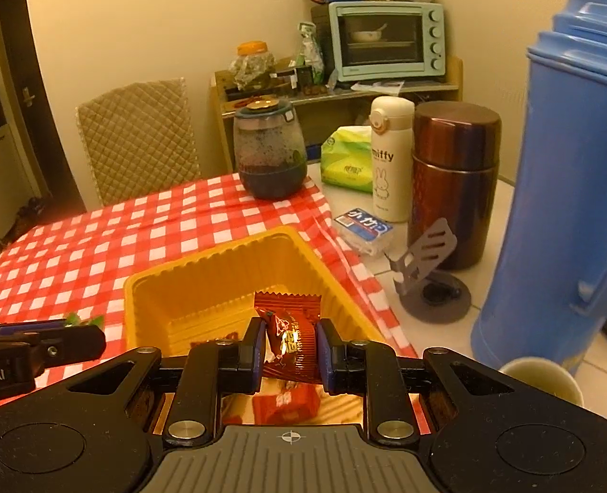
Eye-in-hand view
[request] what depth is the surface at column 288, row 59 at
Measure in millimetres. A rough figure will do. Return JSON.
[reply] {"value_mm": 1319}
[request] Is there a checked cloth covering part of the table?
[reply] Yes, a checked cloth covers part of the table.
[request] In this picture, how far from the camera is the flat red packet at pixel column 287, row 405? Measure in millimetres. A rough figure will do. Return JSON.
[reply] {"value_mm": 277}
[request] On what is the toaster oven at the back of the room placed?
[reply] On a wooden shelf
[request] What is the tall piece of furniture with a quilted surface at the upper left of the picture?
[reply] A chair with a beige backrest
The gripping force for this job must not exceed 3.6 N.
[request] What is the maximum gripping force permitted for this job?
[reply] The maximum permitted gripping force is 3.6 N.
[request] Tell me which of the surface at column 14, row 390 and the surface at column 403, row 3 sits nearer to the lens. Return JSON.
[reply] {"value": "surface at column 14, row 390"}
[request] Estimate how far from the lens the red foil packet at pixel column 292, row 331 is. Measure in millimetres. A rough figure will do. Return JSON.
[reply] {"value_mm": 138}
